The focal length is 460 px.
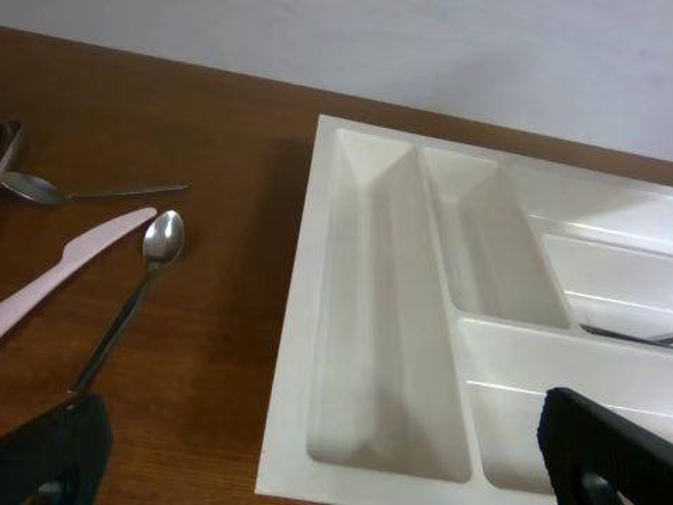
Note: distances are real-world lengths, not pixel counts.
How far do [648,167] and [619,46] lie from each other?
16.7cm

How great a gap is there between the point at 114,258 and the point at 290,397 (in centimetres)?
17.7

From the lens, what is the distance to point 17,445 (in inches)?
2.70

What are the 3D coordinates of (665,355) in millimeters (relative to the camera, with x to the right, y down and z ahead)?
(193, 61, 268)

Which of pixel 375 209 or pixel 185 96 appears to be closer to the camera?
pixel 375 209

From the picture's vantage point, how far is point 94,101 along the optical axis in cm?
45.4

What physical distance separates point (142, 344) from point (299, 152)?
26.2cm

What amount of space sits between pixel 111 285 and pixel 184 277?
45 millimetres

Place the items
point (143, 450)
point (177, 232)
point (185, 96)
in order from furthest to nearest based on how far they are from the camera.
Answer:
point (185, 96), point (177, 232), point (143, 450)

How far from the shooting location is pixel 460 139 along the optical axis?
56.2 cm

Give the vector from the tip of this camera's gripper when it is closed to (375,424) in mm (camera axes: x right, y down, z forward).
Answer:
(24, 61, 157)

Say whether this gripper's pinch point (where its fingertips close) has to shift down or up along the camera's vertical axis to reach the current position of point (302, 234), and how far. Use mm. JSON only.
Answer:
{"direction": "up", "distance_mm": 45}

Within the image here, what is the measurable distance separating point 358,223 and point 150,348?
0.197 metres

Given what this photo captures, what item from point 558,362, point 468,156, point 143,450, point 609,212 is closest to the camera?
point 143,450

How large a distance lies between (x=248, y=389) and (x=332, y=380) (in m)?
0.049

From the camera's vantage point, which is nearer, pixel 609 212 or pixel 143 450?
pixel 143 450

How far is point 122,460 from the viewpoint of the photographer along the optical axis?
0.212 meters

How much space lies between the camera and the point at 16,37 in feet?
1.729

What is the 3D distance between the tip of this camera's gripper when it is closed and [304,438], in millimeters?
102

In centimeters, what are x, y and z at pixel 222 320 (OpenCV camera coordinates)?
(-7.2, 4.3, 28.5)

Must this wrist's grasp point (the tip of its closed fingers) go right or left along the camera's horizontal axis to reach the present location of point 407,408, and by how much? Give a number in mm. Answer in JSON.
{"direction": "right", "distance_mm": 43}

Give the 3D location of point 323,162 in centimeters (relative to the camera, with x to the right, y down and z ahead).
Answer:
(-1.0, -6.8, 34.3)

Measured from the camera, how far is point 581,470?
83 mm

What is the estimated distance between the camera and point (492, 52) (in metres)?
0.562

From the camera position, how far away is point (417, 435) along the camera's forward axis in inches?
9.57

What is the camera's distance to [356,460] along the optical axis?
0.235m

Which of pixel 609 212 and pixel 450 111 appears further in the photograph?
pixel 450 111
